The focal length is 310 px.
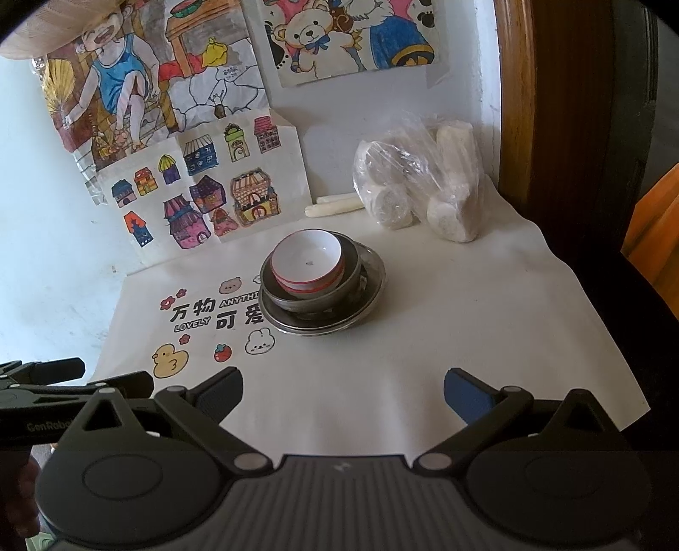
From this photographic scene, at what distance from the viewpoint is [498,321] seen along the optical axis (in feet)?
1.147

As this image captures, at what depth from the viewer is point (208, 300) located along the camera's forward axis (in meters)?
0.483

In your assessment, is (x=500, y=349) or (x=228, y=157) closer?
(x=500, y=349)

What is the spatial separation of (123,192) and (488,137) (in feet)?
2.300

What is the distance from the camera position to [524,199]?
476 mm

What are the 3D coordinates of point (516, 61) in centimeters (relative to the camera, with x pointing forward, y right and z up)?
(32.6, 26.8, 35.3)

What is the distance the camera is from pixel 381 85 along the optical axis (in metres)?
0.441

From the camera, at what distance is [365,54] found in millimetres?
399

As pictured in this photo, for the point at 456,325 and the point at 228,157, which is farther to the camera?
the point at 228,157

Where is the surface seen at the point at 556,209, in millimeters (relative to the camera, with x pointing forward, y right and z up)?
(484, 410, 158)

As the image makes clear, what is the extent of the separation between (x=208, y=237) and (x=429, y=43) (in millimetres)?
550

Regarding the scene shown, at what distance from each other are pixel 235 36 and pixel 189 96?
0.122 meters

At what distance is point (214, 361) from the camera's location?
0.397 metres

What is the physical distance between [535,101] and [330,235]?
38.0 cm

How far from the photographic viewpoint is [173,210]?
525 mm

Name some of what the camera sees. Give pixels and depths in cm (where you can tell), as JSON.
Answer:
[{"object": "metal plate", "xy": [372, 292], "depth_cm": 37.8}, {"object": "red band", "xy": [311, 286]}, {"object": "grey metal bowl", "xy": [342, 288], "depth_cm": 36.0}]

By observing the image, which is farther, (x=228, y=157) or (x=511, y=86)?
(x=228, y=157)

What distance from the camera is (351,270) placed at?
14.65 inches
